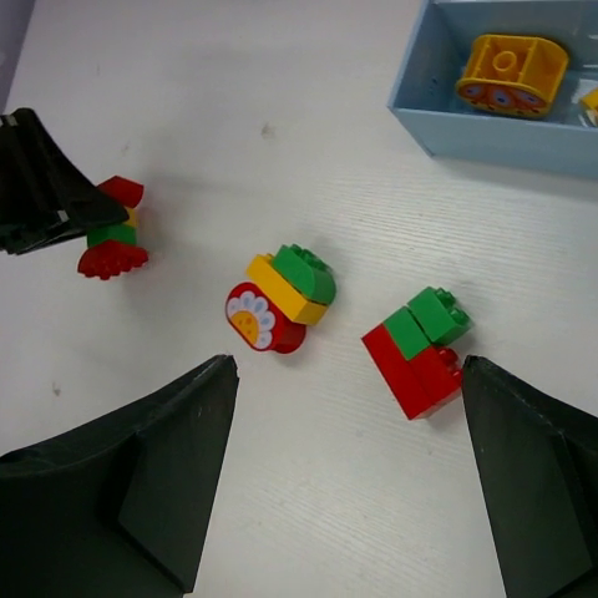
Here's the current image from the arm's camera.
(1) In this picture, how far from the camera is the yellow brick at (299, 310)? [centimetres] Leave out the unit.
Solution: 36
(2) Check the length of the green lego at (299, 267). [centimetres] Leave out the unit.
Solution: 6
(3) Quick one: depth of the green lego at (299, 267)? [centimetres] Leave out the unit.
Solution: 36
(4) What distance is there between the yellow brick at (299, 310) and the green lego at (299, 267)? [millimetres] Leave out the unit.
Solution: 32
